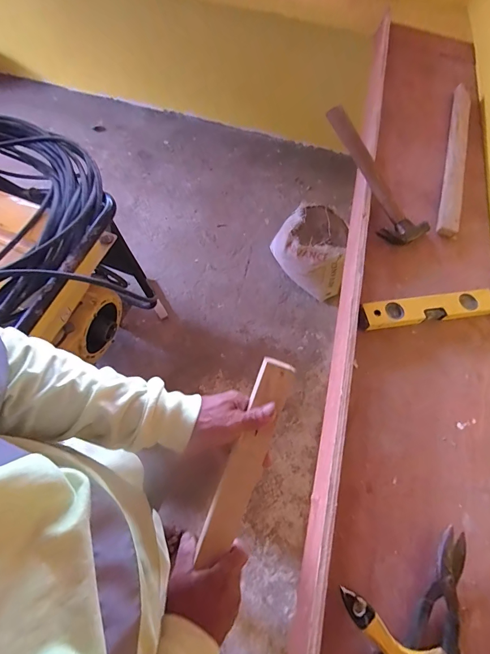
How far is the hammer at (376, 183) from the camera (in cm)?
78.4
